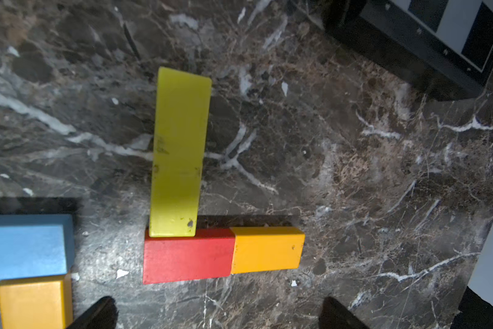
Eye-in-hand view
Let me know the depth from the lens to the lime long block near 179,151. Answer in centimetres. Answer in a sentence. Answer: The depth of the lime long block near 179,151 is 12.1 cm.
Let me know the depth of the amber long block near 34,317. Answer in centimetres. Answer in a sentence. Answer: The depth of the amber long block near 34,317 is 11.7 cm.
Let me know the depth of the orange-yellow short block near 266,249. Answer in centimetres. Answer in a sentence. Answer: The depth of the orange-yellow short block near 266,249 is 15.7 cm.
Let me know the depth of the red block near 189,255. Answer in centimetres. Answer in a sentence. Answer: The depth of the red block near 189,255 is 13.8 cm.
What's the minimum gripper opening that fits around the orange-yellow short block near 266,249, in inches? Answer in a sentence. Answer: The true width of the orange-yellow short block near 266,249 is 1.3 in.
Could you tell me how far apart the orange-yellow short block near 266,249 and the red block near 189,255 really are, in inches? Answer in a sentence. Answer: The distance separating the orange-yellow short block near 266,249 and the red block near 189,255 is roughly 2.3 in.
